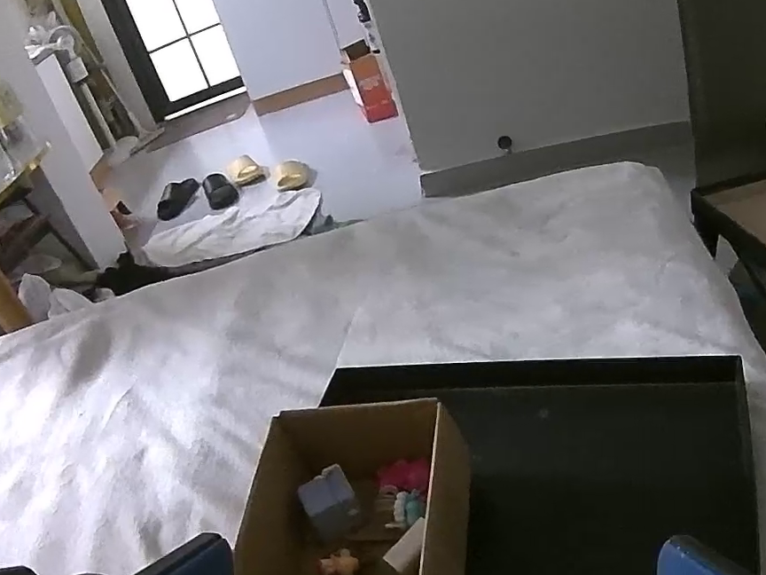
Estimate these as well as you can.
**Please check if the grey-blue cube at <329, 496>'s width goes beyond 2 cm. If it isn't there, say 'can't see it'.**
Yes

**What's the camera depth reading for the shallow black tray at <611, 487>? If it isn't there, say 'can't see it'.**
49.7 cm

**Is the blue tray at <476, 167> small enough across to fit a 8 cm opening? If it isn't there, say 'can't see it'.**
can't see it

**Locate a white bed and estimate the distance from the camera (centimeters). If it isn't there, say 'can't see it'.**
<114, 399>, 76.2 cm

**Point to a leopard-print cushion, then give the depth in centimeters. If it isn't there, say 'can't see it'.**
can't see it

